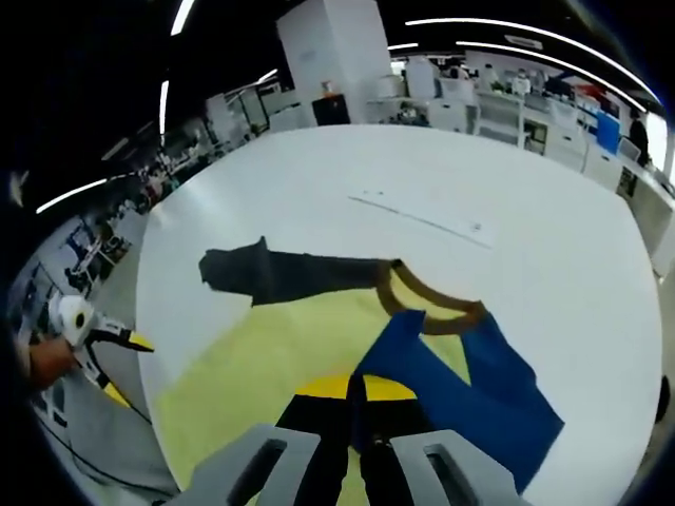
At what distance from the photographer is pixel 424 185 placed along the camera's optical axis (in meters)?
0.424

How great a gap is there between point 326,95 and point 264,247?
2.658m

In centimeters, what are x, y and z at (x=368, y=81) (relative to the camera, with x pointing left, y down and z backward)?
(-23.8, -231.5, -199.9)

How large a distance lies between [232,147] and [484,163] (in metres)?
5.723

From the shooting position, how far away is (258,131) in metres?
4.416

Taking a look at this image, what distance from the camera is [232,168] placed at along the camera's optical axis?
966 mm

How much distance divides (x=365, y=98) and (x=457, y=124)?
1207 millimetres

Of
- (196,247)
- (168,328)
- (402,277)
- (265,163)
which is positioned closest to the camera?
(402,277)

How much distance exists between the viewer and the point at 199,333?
0.287 metres

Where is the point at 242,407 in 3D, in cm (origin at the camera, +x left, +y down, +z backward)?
(12.3, 15.7, -20.1)

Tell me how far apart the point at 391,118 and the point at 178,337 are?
2.861 metres

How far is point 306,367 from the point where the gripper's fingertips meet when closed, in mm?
121

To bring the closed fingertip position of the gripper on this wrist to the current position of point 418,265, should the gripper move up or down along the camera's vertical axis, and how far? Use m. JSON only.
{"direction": "up", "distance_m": 0.063}

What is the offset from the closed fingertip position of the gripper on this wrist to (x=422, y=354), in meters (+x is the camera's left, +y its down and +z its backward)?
(-0.061, 0.028, -0.075)

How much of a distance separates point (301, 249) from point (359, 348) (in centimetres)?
20.3

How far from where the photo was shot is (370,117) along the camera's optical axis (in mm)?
2264

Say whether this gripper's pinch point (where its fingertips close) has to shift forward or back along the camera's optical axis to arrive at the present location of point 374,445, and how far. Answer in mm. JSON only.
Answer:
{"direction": "back", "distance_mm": 73}

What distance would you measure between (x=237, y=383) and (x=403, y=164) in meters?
0.565

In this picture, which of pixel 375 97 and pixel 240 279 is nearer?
pixel 240 279

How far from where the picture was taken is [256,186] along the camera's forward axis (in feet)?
2.092

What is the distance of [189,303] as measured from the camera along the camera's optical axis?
0.341 m

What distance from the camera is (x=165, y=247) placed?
55.5cm

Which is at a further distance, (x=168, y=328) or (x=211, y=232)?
(x=211, y=232)

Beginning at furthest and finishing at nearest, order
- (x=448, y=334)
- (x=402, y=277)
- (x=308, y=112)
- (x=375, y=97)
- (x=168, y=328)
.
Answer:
1. (x=308, y=112)
2. (x=375, y=97)
3. (x=168, y=328)
4. (x=402, y=277)
5. (x=448, y=334)

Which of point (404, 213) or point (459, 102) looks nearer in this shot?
point (404, 213)

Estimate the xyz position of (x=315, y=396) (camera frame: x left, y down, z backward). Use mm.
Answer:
(14, 52, -82)

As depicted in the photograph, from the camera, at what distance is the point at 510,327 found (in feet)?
0.650
